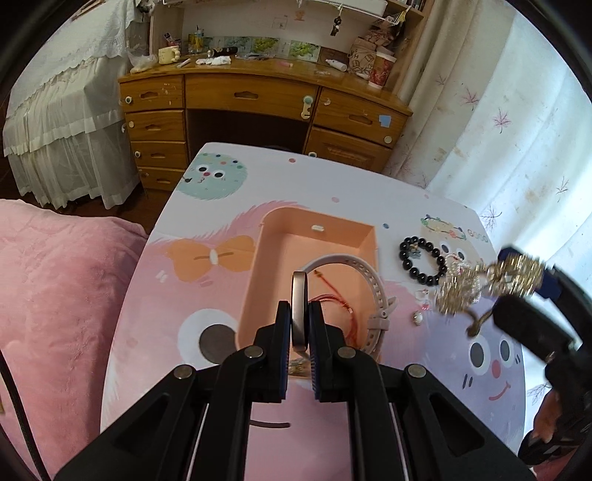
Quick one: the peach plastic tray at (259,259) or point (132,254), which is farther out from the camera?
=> point (132,254)
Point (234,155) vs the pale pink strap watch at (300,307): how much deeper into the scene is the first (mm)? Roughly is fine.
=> ~263 mm
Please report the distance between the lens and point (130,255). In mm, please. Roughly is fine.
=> ~424 mm
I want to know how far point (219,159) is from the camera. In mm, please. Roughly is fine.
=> ~362 mm
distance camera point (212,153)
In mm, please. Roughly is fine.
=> ~368 mm
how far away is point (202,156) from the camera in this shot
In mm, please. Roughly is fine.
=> ~359 mm
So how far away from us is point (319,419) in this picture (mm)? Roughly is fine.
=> ~177 mm
